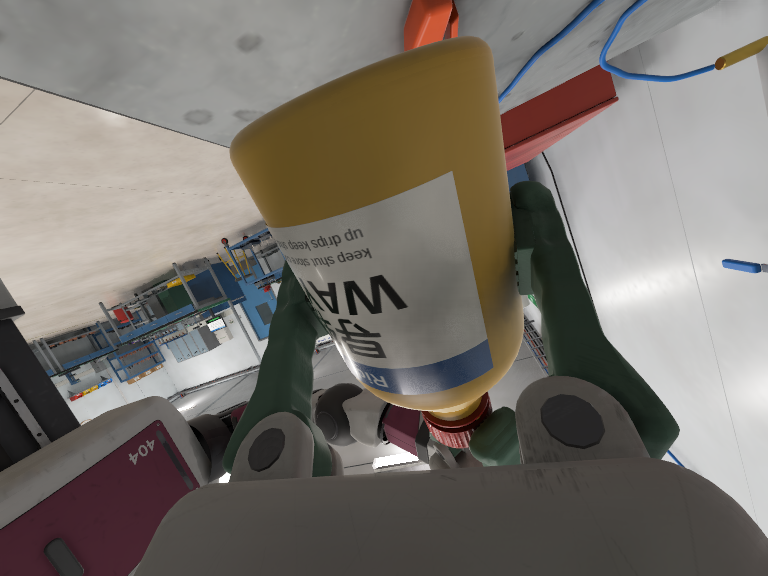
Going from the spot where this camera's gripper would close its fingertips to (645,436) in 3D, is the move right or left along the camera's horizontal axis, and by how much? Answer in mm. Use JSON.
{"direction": "right", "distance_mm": 34}

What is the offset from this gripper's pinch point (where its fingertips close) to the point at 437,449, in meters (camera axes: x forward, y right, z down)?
(0.097, 0.033, 0.153)

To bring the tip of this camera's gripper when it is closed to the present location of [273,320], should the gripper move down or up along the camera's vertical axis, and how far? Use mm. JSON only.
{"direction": "down", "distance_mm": 33}

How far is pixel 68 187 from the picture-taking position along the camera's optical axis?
5.325ft

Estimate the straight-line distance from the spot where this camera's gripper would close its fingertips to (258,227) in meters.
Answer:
4.870

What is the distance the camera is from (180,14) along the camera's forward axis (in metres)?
0.146

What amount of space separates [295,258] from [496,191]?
0.199 feet

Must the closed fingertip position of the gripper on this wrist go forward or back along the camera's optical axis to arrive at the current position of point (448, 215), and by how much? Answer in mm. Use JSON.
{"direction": "back", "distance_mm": 64}

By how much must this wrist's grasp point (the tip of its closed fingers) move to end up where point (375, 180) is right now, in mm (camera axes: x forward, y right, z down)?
(-71, -13, -4)

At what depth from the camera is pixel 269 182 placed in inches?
2.74

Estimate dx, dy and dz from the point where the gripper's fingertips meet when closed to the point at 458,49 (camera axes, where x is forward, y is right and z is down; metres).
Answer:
(-0.074, 0.005, -0.030)

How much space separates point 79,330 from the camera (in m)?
7.068

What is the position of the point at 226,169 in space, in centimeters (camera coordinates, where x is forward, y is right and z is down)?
(219.6, -122.7, -92.3)

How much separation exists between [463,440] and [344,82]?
0.164 m

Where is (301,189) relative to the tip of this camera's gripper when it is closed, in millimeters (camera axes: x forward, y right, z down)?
(-67, -31, -3)

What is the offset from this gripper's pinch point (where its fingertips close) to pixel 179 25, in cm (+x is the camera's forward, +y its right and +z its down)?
(1.7, -12.0, -12.0)

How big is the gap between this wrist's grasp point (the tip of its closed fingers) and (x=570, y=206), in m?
1.539

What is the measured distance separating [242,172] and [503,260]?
79mm

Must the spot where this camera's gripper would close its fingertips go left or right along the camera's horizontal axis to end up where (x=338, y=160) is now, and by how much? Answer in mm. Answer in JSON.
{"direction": "left", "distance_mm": 21}

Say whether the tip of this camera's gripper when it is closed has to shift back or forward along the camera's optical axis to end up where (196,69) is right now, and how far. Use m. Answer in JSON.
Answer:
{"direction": "forward", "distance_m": 0.047}
